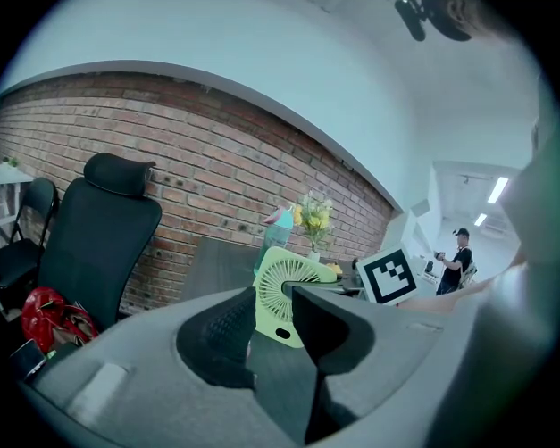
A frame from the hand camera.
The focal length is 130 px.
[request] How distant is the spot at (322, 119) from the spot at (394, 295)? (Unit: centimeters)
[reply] ~75.4 cm
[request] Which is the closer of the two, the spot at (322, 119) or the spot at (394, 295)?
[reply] Looks like the spot at (394, 295).
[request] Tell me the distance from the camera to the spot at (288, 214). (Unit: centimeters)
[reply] I'd estimate 43.0 cm.
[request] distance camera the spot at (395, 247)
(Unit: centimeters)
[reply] I'd say 13.0 cm.
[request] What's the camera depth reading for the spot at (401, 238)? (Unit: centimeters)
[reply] Close to 116.9 cm.
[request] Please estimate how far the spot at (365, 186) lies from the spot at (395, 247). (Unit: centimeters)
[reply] Roughly 109.0 cm.
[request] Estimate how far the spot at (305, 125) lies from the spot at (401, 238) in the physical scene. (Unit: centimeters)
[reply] About 148.8 cm.
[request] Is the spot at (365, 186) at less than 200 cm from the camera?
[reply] Yes
